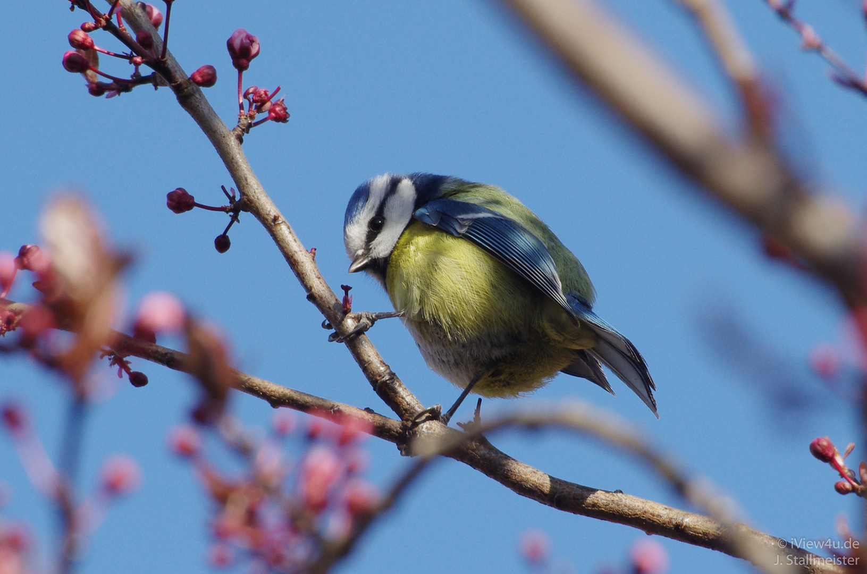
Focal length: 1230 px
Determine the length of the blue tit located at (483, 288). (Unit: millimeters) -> 105mm
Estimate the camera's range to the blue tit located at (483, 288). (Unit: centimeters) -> 33.9cm
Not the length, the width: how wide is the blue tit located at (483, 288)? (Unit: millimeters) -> 51mm
